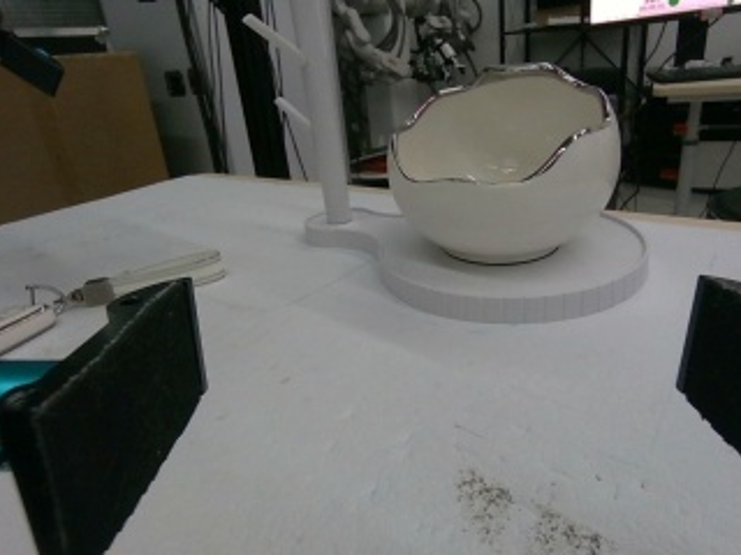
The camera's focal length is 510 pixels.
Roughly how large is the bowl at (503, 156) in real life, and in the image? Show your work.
Actual span ~ 12.2 cm
Edges: (407, 217), (612, 114)
Span in pixels = sqrt((612 - 407)**2 + (217 - 114)**2) = 229 px
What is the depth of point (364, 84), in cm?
283.2
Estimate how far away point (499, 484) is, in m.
0.165
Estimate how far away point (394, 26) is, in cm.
264.5
